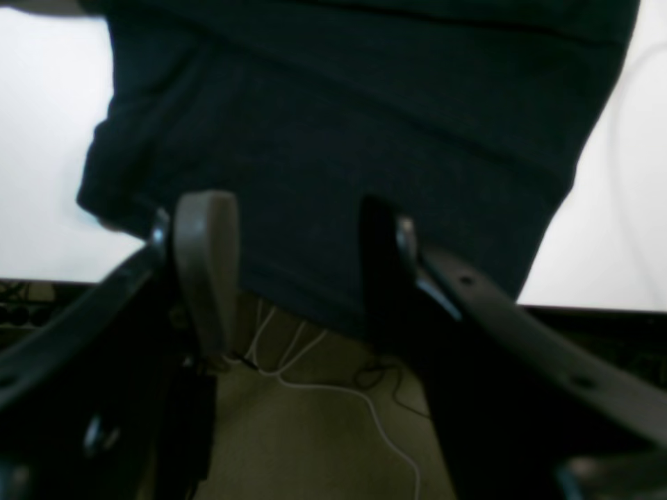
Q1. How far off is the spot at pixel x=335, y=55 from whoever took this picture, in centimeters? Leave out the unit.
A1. 18.4

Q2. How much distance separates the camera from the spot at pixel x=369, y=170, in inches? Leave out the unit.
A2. 7.1

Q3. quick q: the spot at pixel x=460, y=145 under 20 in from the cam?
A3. Yes.

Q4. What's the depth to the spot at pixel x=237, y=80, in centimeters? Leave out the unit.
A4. 17.3

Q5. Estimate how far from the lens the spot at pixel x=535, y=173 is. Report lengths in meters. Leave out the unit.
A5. 0.196

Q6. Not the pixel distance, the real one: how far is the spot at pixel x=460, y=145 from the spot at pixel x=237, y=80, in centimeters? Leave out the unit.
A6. 11.0

